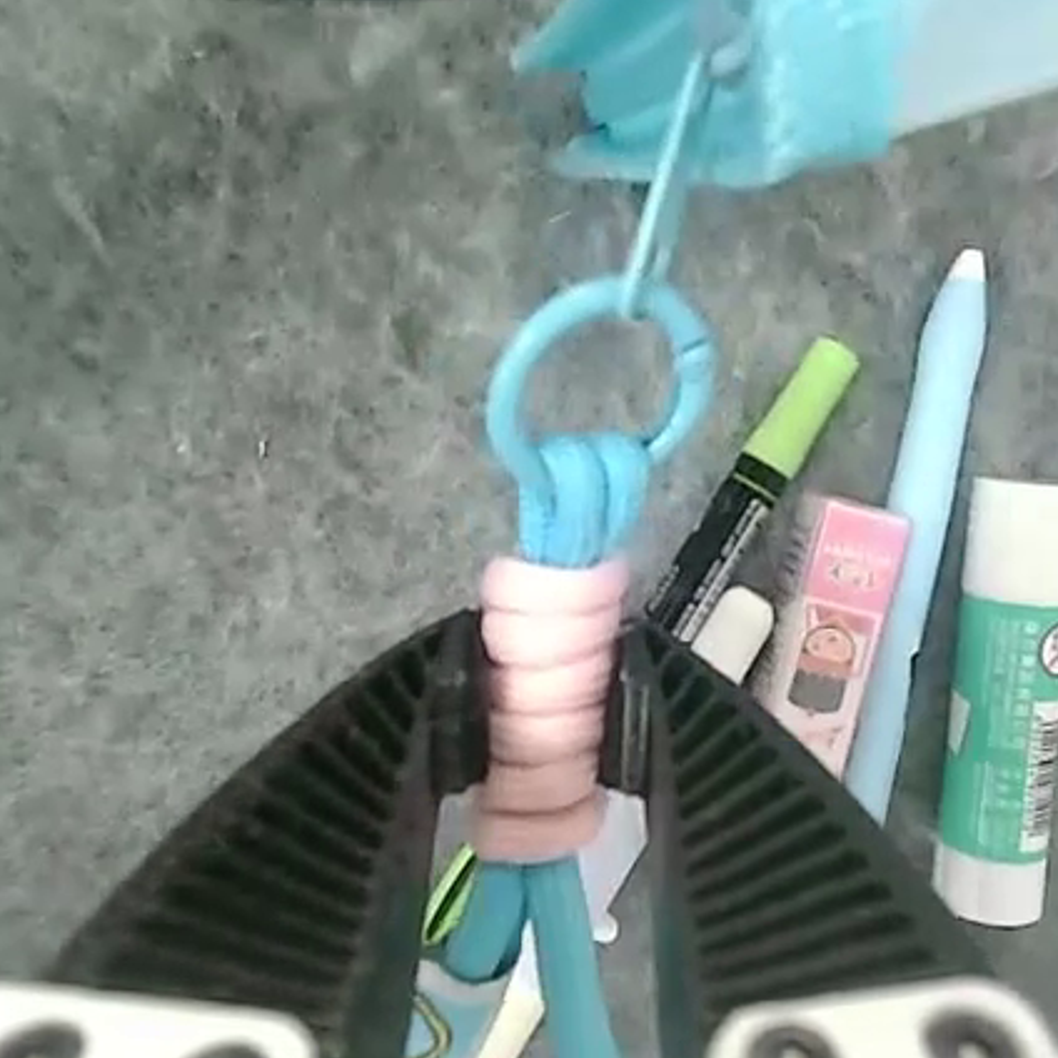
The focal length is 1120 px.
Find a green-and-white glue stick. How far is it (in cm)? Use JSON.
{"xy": [1024, 542], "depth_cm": 20.1}
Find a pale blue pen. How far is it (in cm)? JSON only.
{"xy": [956, 325], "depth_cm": 20.5}
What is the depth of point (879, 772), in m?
0.21
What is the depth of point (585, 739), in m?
0.13
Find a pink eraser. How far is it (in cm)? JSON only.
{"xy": [844, 555], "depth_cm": 19.4}
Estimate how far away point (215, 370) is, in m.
0.19
